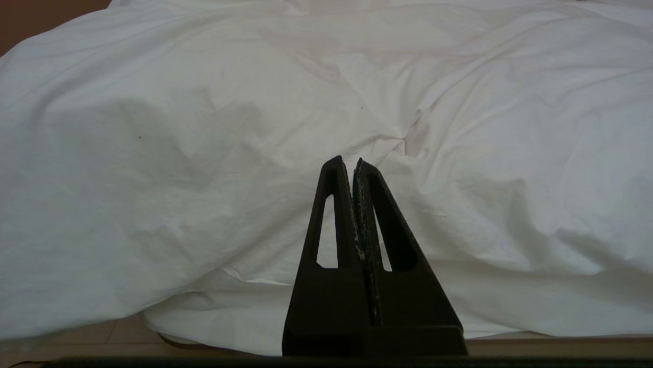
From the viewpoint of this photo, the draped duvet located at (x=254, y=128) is 31.2 cm away.
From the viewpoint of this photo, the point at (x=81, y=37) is 37.0 cm away.
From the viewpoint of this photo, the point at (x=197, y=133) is 31.3 cm away.
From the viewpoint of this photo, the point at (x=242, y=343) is 46.1 cm away.
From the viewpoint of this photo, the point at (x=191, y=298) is 44.0 cm away.
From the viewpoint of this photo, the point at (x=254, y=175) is 31.2 cm away.
